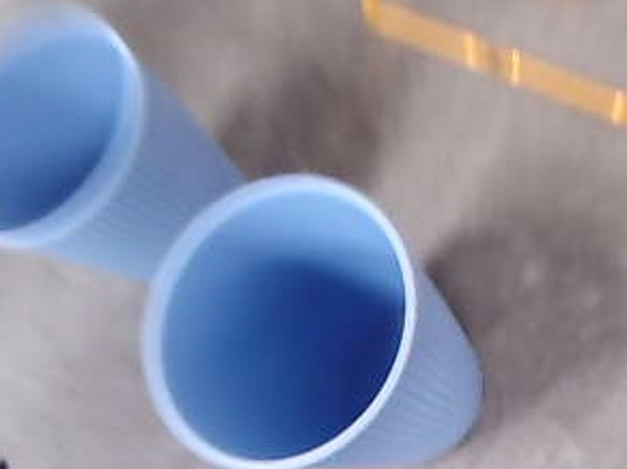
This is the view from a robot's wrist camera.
In this image, the depth of the spot at pixel <442, 422> is roughly 30 cm.
From the spot at pixel <541, 368> to the spot at pixel <302, 166> it is 14 cm.
Of the spot at pixel <360, 429> and the spot at pixel <541, 368>, the more remote from the camera is the spot at pixel <541, 368>.
Of the spot at pixel <541, 80> and the spot at pixel <367, 261>, the one nearer the lens is the spot at pixel <367, 261>.
